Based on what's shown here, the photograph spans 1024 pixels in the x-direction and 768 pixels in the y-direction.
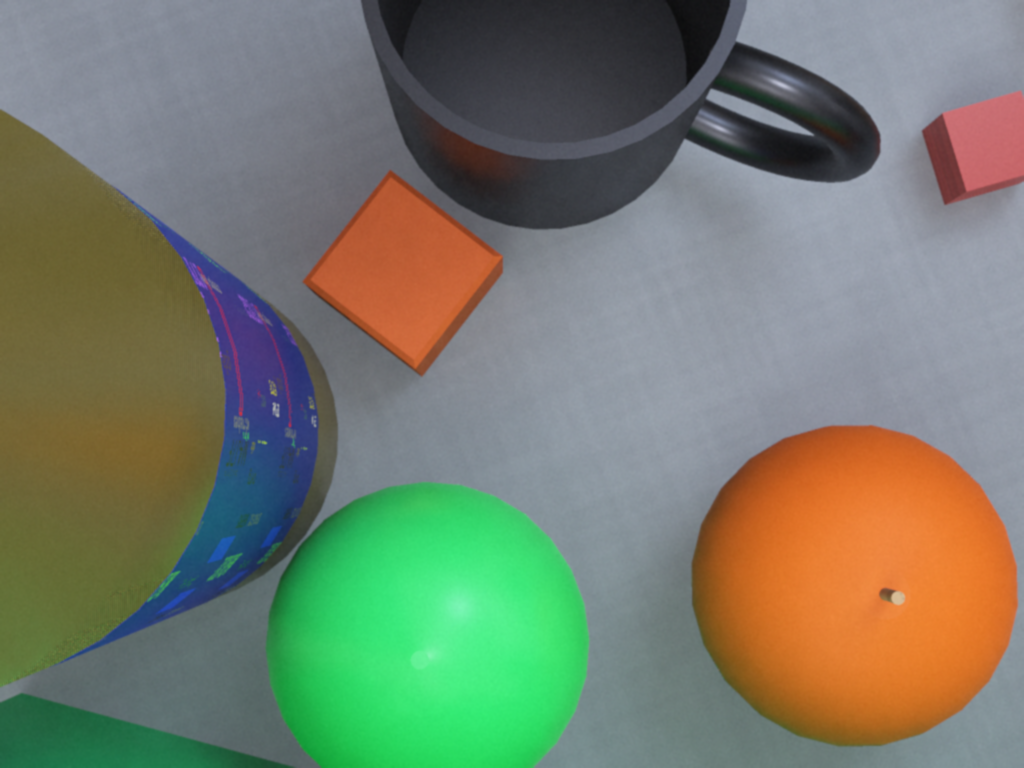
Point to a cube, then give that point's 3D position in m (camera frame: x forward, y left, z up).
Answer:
(405, 273), at (0.346, 0.023, 0.023)

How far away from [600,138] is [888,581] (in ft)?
0.33

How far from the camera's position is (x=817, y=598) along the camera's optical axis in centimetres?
31.3

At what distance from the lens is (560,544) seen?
373 mm

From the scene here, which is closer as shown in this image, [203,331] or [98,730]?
[203,331]

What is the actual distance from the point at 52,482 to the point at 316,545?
6.15 inches

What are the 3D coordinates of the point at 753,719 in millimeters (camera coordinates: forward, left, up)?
(371, -55, -76)

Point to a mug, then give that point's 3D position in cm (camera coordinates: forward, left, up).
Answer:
(596, 94), at (37.5, -1.9, 6.7)

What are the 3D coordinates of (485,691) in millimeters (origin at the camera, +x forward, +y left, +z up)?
(308, 5, -58)

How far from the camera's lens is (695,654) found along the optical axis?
1.219 ft

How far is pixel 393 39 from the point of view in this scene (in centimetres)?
34.7

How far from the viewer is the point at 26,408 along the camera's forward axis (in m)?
0.17

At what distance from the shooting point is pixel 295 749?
370 millimetres

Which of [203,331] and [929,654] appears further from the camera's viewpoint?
[929,654]

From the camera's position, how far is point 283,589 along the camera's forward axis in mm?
326

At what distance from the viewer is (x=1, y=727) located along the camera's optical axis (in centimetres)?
33.2

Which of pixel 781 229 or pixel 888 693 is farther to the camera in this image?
pixel 781 229

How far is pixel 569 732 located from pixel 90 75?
0.616 feet
